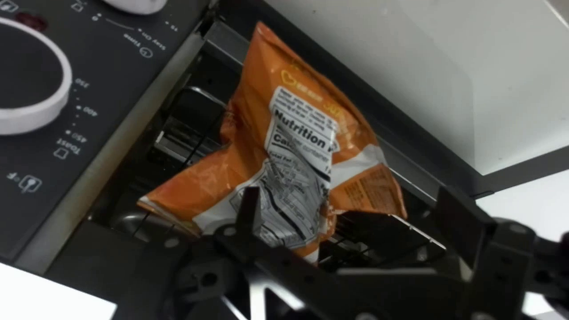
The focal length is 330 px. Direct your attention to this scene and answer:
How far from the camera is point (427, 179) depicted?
0.291 metres

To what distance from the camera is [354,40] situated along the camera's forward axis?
0.211 metres

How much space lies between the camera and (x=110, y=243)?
0.126 metres

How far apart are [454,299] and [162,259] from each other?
0.272 feet

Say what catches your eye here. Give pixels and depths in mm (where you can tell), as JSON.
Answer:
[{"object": "dial panel", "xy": [106, 89], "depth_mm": 147}, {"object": "wire rack", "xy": [418, 232]}, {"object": "crumpled orange bag", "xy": [306, 146]}]

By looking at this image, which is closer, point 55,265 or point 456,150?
point 55,265

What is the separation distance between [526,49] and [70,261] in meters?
0.251

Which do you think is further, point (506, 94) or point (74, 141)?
point (506, 94)

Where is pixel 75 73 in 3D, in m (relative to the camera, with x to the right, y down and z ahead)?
(-0.091, -0.038, 0.141)

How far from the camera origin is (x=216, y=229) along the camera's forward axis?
0.115 m

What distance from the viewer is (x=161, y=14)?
0.184 m

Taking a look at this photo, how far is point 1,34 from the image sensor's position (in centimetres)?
11.4

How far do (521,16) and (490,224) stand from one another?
0.127 m

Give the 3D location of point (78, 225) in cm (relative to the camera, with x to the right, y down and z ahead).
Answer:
(-8.0, 2.4, 12.5)

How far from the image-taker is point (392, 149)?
10.89 inches

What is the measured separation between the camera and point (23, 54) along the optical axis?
115mm

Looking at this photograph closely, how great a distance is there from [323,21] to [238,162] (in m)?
0.109
